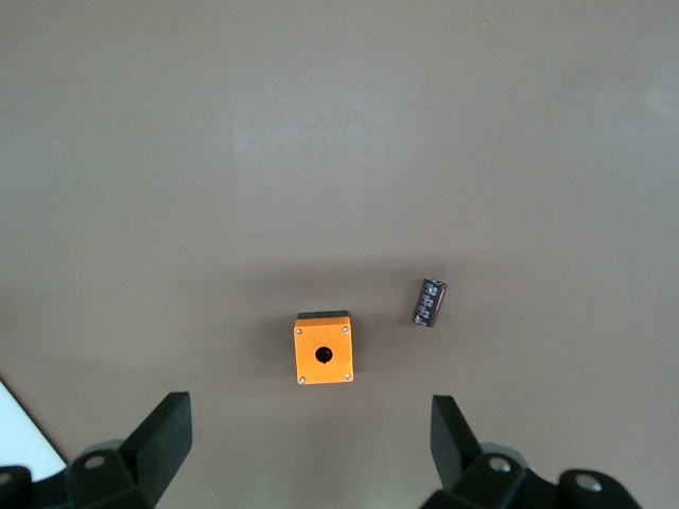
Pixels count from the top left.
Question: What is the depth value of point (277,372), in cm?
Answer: about 58.9 centimetres

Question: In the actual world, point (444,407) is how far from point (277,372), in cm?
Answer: about 48.3 centimetres

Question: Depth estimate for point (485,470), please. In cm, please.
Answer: about 10.3 centimetres

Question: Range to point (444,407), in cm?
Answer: about 13.7 centimetres

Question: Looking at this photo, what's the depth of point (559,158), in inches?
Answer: about 21.6 inches

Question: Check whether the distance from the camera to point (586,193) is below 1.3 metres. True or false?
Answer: true

